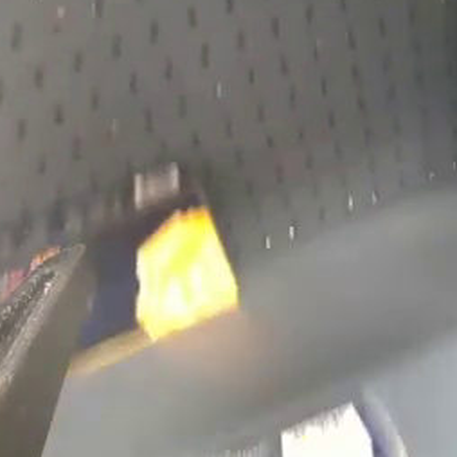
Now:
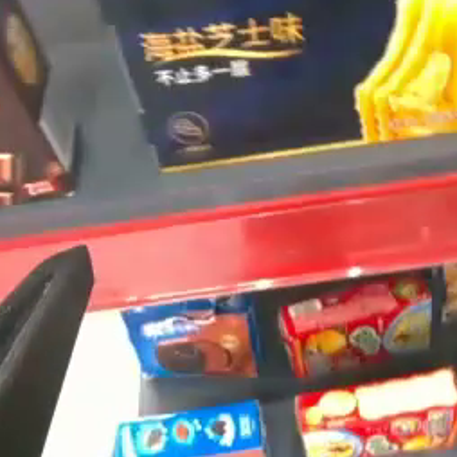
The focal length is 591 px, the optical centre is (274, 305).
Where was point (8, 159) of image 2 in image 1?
out of view
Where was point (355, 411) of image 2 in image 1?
out of view
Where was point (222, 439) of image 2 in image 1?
out of view
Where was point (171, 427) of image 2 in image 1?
out of view
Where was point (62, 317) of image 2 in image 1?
on the gripper
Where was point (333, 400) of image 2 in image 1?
out of view
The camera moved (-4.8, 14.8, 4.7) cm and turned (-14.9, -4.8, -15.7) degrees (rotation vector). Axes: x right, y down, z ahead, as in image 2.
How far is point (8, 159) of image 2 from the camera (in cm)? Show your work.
Match in image 1: out of view, so can't triangulate
Estimated depth ≈ 23.8 cm
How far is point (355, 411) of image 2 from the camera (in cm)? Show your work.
Match in image 1: out of view, so can't triangulate
Estimated depth ≈ 52.2 cm
